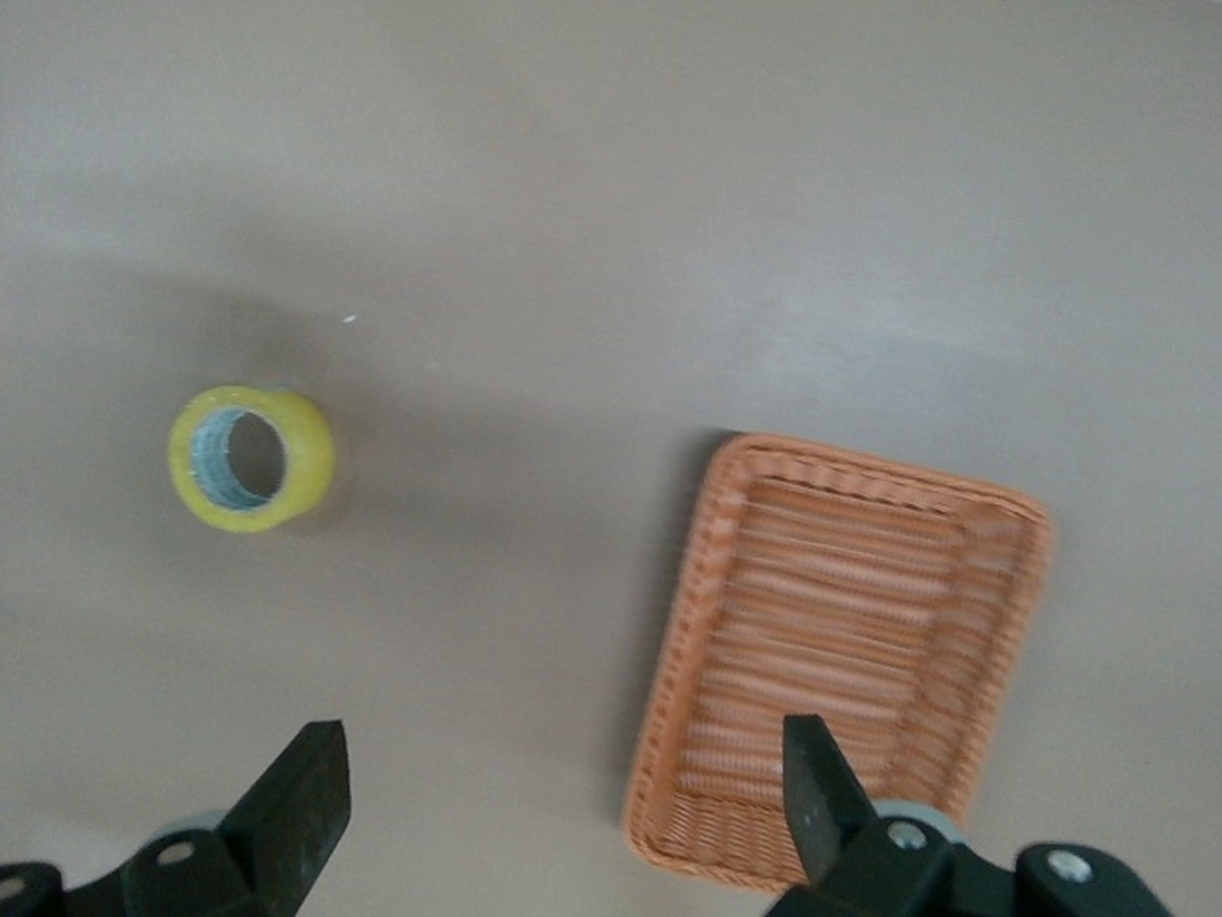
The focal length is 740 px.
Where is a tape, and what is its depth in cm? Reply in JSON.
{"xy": [210, 486], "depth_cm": 56.7}
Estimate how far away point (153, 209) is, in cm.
57.2
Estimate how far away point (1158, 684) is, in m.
0.58
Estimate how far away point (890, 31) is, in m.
0.53
